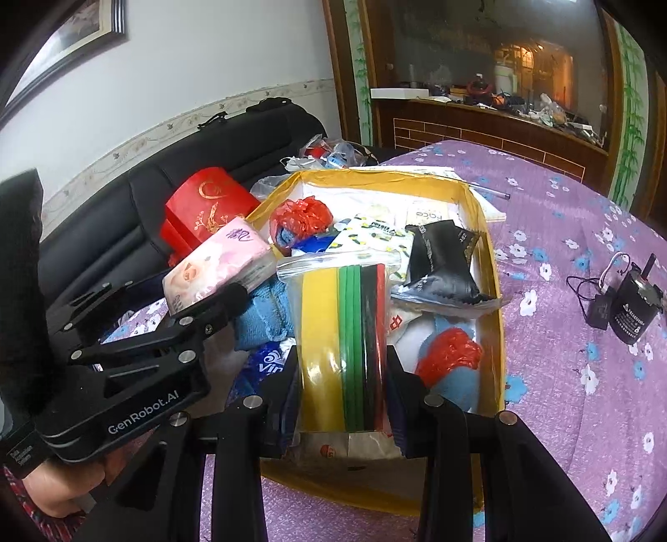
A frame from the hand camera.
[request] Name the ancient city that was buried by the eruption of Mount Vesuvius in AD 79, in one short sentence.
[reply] Pompeii was buried by that eruption.
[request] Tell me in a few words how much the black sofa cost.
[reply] Can't tell from the photo.
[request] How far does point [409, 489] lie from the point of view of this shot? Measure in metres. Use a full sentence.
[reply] Point [409, 489] appears at a camera distance of 0.10 m.
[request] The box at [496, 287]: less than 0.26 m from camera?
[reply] yep
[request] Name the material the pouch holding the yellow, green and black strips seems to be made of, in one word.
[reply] Plastic
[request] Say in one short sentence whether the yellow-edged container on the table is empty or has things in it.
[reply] It is filled with assorted items.
